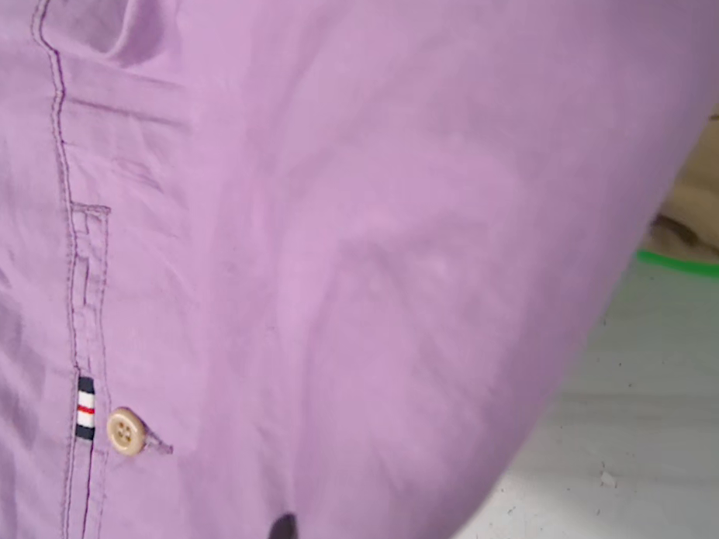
Prompt: Estimate the camera's range to pixel 169,374.
A) 70 mm B) 712 mm C) 328 mm D) 151 mm
Response: D

Prompt: How far into the scene is pixel 692,534, counting from the camera?
A) 688 mm B) 1030 mm C) 459 mm D) 306 mm
Response: D

Prompt: What's the range from the camera to pixel 650,456?
A) 162 mm B) 655 mm C) 80 mm D) 325 mm
Response: D

